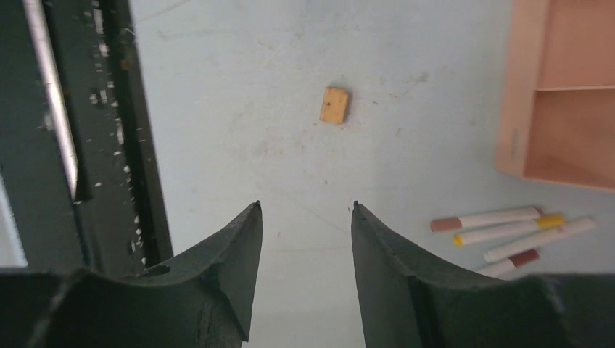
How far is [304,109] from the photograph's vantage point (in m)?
0.305

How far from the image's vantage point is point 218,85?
0.295 metres

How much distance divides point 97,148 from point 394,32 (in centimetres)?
30.6

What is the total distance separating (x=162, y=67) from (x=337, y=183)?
20.2 centimetres

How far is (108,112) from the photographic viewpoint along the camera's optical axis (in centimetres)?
29.3

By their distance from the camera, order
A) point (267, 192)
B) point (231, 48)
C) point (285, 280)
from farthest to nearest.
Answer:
point (285, 280) → point (267, 192) → point (231, 48)

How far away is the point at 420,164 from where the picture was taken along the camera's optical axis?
32.6 centimetres

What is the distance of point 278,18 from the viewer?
28.4 cm

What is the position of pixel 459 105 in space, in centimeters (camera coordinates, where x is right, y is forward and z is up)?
(15.0, 31.3, 6.9)

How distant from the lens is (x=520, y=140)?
0.948ft

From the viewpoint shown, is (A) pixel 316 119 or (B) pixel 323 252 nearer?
(A) pixel 316 119

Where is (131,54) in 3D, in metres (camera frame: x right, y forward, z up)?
(-0.165, 0.286, 0.111)

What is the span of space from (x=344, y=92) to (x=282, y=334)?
28.4 cm

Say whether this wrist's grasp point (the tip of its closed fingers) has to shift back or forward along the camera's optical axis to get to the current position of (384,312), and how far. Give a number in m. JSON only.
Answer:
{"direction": "back", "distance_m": 0.065}

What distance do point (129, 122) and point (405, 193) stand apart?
28.7 centimetres

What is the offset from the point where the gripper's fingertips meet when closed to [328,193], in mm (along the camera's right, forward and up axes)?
(21, 178, -3)

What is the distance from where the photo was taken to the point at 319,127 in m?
0.311

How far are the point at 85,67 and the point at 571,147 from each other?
46.7cm

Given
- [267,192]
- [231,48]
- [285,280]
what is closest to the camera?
[231,48]

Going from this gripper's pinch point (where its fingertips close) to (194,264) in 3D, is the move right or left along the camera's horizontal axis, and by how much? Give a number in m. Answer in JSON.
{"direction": "left", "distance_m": 0.027}

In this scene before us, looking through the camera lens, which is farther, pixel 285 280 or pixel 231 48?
pixel 285 280

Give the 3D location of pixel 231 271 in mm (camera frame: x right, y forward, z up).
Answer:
(-22, 86, -27)

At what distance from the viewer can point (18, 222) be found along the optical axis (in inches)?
12.21

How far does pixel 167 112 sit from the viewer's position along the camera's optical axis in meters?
0.299

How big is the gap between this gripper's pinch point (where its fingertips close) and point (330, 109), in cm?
16.6

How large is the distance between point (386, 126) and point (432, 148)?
2.15 inches
